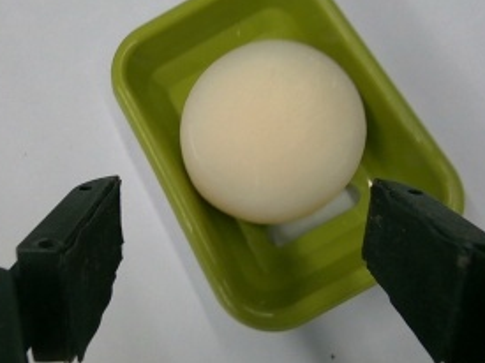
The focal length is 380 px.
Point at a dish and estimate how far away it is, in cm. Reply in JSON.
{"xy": [186, 59], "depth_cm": 17.1}
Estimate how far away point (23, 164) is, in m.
0.193
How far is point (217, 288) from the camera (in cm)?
13.3
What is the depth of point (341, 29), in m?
0.146
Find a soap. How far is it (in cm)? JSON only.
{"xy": [270, 129], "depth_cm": 12.9}
